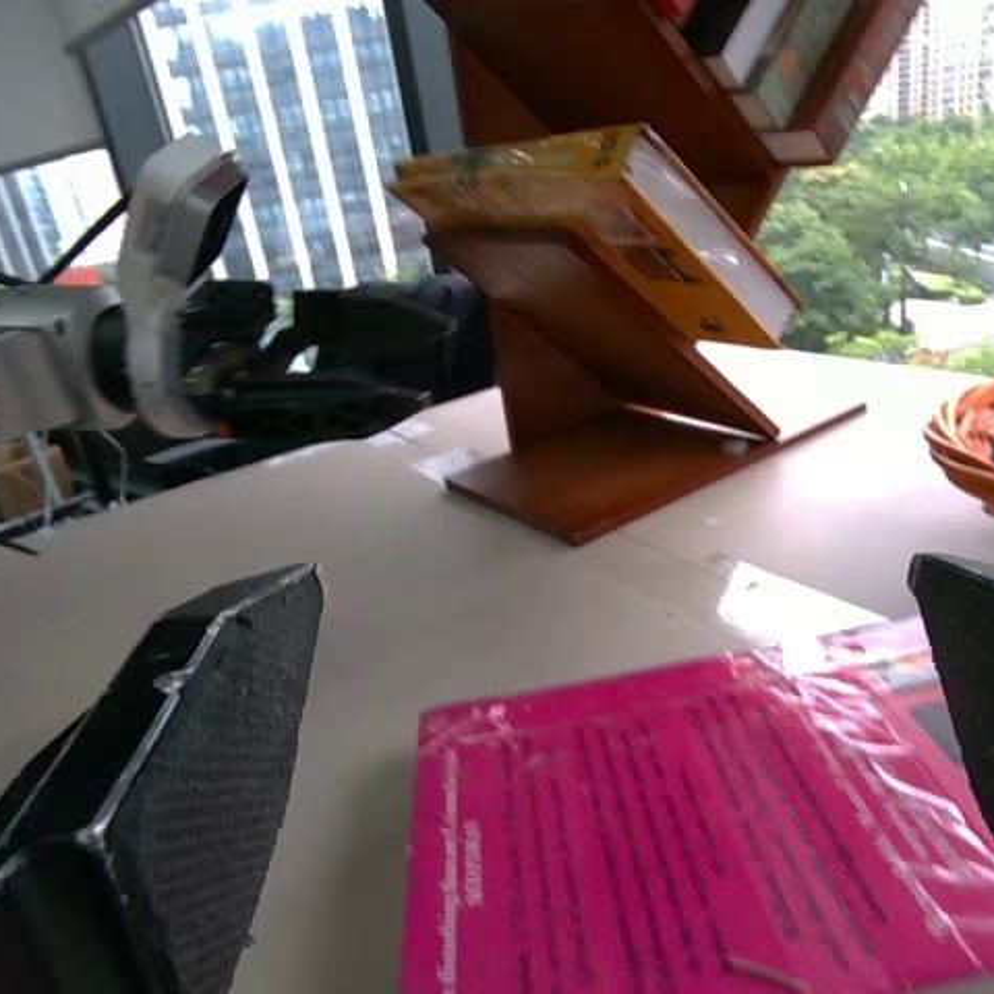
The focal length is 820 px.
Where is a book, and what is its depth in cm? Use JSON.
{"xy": [614, 187], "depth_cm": 34.9}
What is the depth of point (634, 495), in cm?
46.3
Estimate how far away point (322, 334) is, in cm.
36.6
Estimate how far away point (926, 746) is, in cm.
22.0
